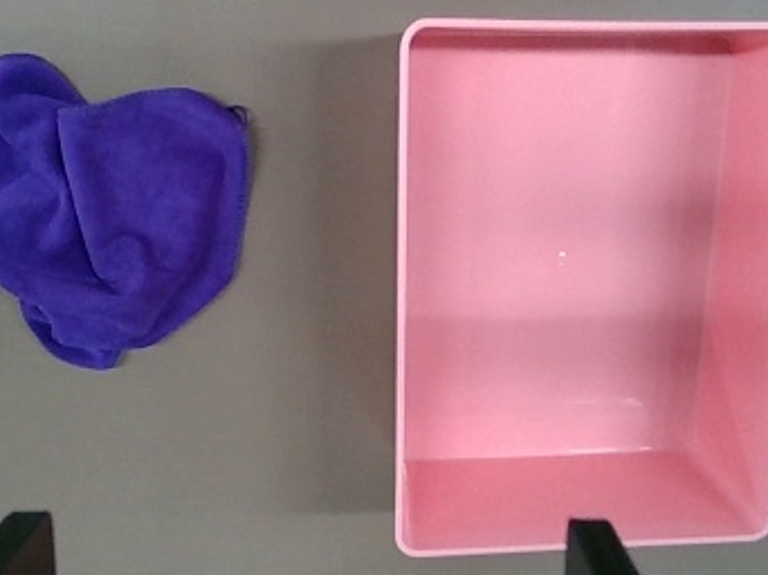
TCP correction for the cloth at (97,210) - 159 mm to the left / 21 mm up
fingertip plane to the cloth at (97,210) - 385 mm
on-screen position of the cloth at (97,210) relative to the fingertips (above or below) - above
